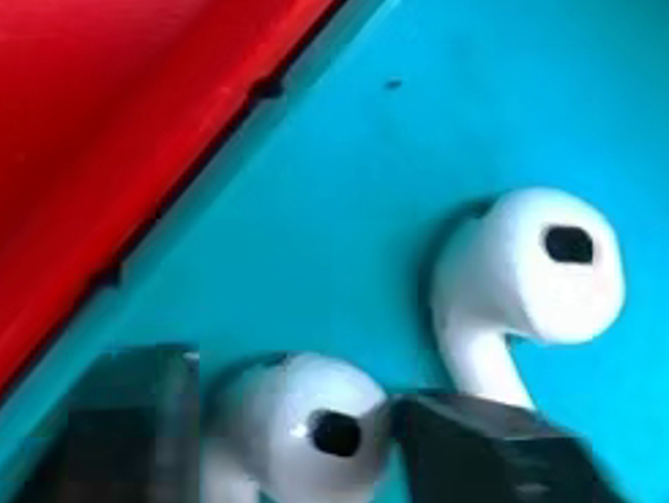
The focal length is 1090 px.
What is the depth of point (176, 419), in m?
0.085
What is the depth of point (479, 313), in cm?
10.5
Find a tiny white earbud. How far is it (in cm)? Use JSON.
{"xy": [531, 269], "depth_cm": 10.1}
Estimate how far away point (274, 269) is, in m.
0.105
